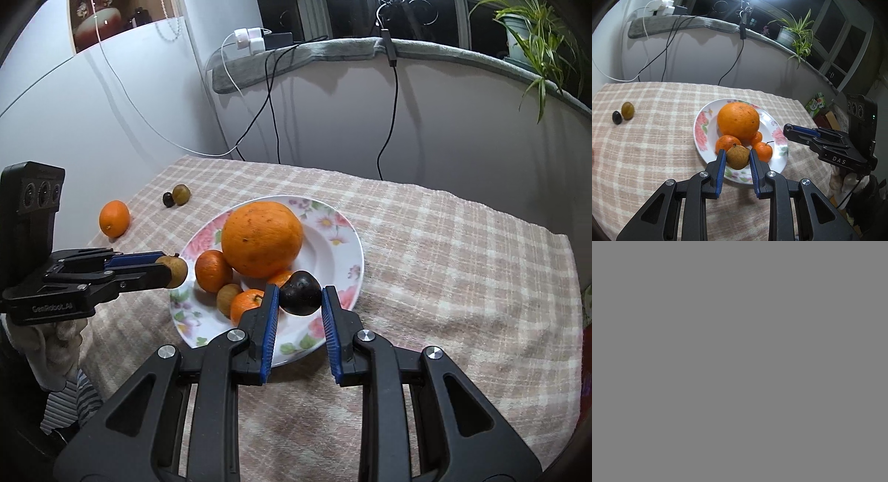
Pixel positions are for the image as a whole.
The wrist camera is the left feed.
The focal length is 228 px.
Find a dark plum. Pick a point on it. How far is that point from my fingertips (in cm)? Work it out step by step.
Where the fingertips would meet: pixel (299, 297), depth ≈ 12.9 cm
Dark plum: pixel (300, 293), depth ≈ 11.7 cm
Ahead = object depth - fingertip depth = 11.7 - 12.9 = -1.2 cm
Right of the fingertips ≈ 0.1 cm
Down from the fingertips ≈ -0.5 cm
Straight-line distance = √(ahead² + right² + down²) = √((-1.2)² + 0.1² + (-0.5)²) = 1.3 cm
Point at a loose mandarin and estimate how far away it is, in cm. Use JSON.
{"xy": [114, 218], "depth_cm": 30.7}
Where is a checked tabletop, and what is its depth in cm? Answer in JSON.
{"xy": [443, 259], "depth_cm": 19.3}
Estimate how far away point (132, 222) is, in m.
0.35
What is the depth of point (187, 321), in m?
0.17
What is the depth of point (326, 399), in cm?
13.1
